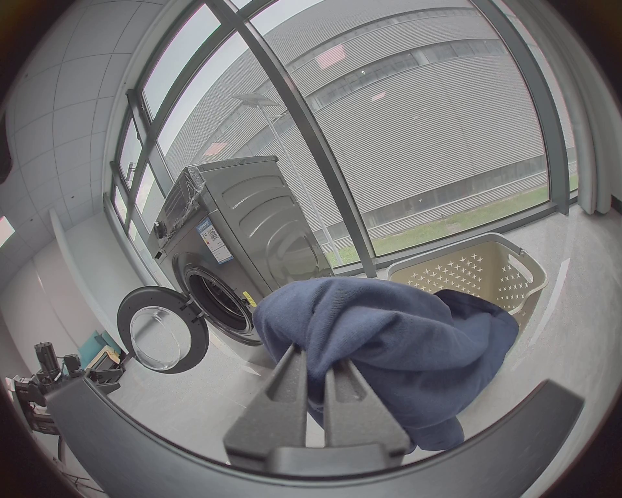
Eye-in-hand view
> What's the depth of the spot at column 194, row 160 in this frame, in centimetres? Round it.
120
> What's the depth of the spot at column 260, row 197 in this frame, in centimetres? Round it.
49
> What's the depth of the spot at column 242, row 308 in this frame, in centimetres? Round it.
49
